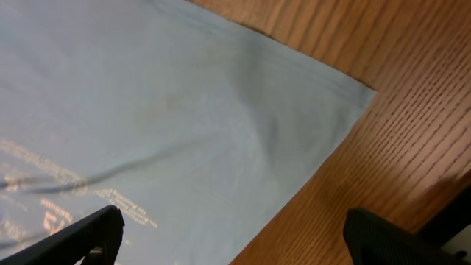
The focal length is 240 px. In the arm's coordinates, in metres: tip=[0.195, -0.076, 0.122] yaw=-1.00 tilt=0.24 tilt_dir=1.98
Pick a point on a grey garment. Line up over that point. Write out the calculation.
Grey garment: pixel (175, 120)
Spot straight below the gripper: (268, 115)
Offset right in the image ≈ -0.091 m
Offset up in the image ≈ -0.013 m
Image right, in the arm's axes = (cos(yaw), sin(yaw)) = (cos(-1.00), sin(-1.00)) = (0.540, -0.841)
Image up, in the arm's axes = (-sin(yaw), cos(yaw)) = (0.841, 0.540)
Move = offset right × image right + offset up × image up = -0.091 × (0.540, -0.841) + (-0.013) × (0.841, 0.540) = (-0.060, 0.070) m
Target = tip + move = (0.195, -0.076) + (-0.060, 0.070) = (0.135, -0.006) m
Length of the move = √((-0.060)² + 0.070²) = 0.092 m
Lined up to begin with (within 0.02 m)? 0.092 ≥ 0.02, so no
